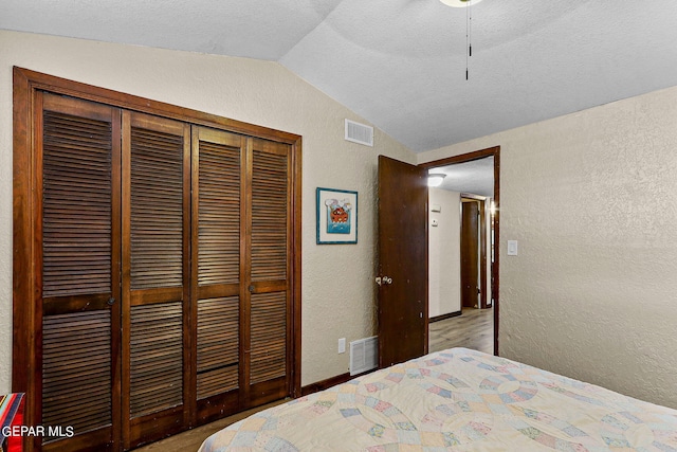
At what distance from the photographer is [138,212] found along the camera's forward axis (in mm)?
2107

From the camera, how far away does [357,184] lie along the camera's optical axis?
125 inches

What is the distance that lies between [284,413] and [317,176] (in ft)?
6.40

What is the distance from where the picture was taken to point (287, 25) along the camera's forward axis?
2.13m

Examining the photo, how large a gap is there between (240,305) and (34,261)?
1.18m

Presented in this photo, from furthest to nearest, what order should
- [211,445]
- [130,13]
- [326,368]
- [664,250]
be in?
[326,368] > [664,250] > [130,13] > [211,445]

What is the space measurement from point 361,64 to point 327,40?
0.31 metres

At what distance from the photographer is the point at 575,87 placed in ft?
7.68

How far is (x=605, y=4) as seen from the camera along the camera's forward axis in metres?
1.74

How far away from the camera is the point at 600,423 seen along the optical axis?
4.07 ft

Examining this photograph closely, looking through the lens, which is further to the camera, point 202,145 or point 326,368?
point 326,368

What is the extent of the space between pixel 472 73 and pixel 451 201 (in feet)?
12.0

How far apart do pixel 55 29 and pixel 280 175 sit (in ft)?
4.90

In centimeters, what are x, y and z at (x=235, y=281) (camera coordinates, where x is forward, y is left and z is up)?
(248, 73, -39)

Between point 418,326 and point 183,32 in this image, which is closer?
point 183,32

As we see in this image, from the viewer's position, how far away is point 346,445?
1112 millimetres

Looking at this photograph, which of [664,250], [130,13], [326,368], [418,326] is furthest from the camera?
[418,326]

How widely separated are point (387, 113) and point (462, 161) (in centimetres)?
87

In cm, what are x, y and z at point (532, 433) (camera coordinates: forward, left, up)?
(119, -66, -71)

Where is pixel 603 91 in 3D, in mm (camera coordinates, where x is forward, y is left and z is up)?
(2322, -1764, 894)

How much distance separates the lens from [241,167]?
8.22ft

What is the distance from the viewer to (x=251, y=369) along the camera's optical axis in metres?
2.55

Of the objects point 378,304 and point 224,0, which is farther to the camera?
point 378,304
